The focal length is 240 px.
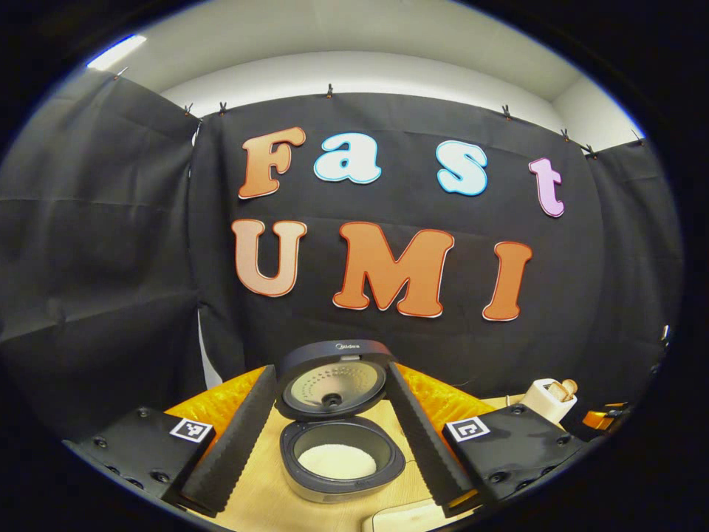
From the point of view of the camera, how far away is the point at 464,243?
715 mm

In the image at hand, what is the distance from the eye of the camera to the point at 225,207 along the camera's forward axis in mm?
853

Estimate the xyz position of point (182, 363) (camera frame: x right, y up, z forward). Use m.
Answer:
(-0.740, -0.492, 0.744)

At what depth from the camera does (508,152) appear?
26.47 inches

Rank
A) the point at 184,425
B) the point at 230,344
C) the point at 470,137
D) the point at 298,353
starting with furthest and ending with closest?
1. the point at 230,344
2. the point at 470,137
3. the point at 298,353
4. the point at 184,425

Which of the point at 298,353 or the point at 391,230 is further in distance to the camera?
the point at 391,230

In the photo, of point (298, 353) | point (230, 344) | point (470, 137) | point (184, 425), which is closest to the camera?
point (184, 425)

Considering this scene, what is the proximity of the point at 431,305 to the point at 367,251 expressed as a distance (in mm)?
291

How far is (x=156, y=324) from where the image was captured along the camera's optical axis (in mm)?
624

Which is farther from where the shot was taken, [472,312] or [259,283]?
[259,283]

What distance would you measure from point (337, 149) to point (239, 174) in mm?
406

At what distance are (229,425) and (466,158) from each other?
0.932 meters

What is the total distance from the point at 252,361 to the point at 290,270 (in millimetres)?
582

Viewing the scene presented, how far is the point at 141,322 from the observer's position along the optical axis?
55.0 cm

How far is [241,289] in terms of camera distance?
0.885 m

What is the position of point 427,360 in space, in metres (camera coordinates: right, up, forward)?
(0.268, -0.379, 0.753)

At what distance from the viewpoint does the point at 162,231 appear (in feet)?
2.249

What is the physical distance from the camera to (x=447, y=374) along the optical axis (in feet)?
2.445

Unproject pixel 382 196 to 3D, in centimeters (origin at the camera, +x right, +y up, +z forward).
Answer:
(9.7, 26.0, 74.3)

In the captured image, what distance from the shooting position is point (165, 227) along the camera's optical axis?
2.316 feet

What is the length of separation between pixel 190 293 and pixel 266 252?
43.1 centimetres

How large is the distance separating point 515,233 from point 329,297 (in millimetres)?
710
